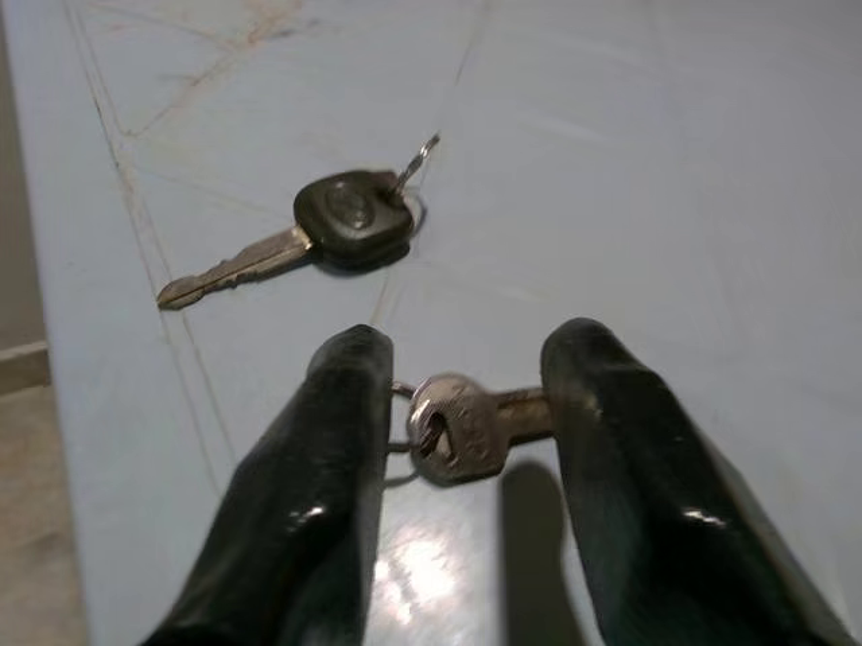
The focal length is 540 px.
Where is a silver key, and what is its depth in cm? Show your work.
Pixel: (465, 424)
Endpoints: (467, 377), (484, 478)
Size in pixels = √((484 - 467)² + (478 - 377)²) = 102 px
Real size ≈ 2.5 cm
Distance from the camera = focal length × real size / size in pixels = 540 × 2.5 / 102 = 13.2 cm
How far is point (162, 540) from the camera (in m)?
0.104
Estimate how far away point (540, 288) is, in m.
0.162
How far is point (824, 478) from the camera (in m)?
0.128
